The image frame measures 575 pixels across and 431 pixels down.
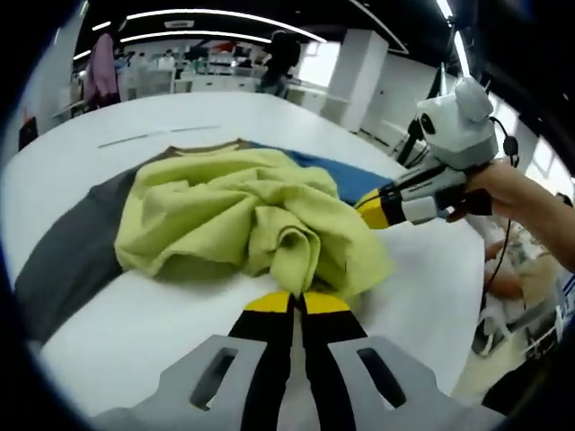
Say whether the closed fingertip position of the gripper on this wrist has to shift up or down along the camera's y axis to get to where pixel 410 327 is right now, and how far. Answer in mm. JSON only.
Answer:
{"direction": "down", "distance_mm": 54}

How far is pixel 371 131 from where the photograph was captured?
422.0cm

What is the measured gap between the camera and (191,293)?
11.4cm

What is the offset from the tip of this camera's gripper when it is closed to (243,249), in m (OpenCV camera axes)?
(-0.036, -0.022, 0.014)

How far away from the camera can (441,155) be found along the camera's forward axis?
0.456ft

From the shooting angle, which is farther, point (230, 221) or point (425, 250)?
point (425, 250)

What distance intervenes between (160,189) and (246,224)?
0.225 feet

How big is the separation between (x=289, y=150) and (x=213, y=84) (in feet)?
7.070

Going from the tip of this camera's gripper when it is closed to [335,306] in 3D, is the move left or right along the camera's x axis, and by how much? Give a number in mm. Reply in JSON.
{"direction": "right", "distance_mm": 24}

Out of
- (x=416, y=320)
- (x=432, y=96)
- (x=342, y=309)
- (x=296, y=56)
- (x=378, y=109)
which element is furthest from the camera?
(x=378, y=109)

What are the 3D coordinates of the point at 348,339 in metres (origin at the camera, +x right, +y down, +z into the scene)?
(0.021, 0.052, 0.063)

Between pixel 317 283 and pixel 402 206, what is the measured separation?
0.328ft

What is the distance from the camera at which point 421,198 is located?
0.138 m

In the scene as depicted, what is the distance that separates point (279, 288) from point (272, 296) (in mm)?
35

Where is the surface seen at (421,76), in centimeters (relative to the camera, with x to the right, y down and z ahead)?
(288.0, -307.8, 277.9)

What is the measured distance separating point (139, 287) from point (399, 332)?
21.2 cm

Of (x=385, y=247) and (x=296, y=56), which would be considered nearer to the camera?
(x=385, y=247)

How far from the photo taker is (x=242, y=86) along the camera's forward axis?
1928mm

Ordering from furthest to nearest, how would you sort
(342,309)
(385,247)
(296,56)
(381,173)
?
1. (296,56)
2. (381,173)
3. (385,247)
4. (342,309)

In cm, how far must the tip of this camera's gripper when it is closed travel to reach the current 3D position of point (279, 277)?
1.2

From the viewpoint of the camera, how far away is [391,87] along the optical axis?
344.4cm

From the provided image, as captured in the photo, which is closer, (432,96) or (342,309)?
(342,309)

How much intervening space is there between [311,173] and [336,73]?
15.168 ft

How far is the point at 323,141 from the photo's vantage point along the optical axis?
17.28 inches

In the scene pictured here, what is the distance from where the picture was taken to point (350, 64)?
10.201 feet

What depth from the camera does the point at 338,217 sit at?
124mm

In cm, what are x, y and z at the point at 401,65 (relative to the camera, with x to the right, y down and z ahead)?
(253.7, -352.1, 300.7)
